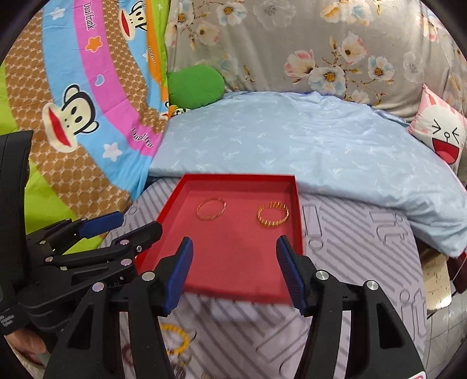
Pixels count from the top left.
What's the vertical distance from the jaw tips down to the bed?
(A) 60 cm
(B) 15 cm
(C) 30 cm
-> B
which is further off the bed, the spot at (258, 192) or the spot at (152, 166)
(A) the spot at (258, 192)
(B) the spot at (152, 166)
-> B
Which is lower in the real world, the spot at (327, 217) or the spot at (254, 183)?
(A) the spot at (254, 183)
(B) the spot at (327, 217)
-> B
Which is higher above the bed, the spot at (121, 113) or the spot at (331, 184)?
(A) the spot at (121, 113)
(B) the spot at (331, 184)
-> A
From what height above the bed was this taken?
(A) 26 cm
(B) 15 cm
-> A
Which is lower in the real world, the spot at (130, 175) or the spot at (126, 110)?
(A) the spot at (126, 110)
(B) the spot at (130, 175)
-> B
